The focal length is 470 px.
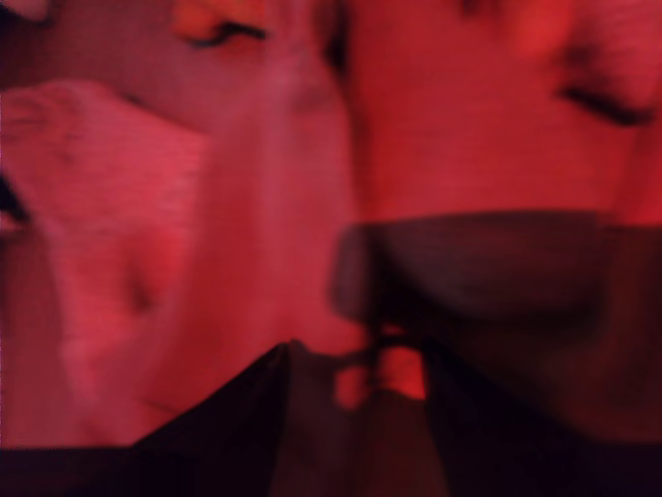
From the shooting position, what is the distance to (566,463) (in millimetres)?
61

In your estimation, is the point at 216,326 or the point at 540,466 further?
the point at 216,326

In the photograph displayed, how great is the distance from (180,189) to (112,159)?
0.156 ft

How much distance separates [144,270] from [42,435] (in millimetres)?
118

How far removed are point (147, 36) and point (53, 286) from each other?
0.491 feet

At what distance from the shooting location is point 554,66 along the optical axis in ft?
0.385

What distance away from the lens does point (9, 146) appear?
0.246 m

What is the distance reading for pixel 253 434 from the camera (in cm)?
9.9

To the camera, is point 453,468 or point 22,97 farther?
point 22,97

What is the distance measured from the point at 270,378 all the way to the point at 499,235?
2.45 inches

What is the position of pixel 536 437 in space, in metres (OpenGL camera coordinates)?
(0.034, -0.031, -0.080)

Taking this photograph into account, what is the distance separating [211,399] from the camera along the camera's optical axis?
9.8 centimetres

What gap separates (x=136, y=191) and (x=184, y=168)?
1.15 inches

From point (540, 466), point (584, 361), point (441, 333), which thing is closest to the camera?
point (540, 466)

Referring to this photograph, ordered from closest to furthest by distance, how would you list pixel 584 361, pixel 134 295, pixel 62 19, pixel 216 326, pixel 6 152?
pixel 584 361, pixel 216 326, pixel 134 295, pixel 6 152, pixel 62 19

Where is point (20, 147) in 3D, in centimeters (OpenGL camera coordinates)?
(-16.7, 5.6, -24.6)

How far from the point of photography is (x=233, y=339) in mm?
164

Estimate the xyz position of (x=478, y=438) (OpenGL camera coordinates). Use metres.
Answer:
(0.027, -0.035, -0.089)

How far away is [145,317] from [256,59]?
0.122 meters

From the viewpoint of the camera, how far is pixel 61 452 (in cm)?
5.9

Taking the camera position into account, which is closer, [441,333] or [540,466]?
[540,466]

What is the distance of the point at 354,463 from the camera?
0.127 meters

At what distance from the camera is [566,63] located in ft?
0.384
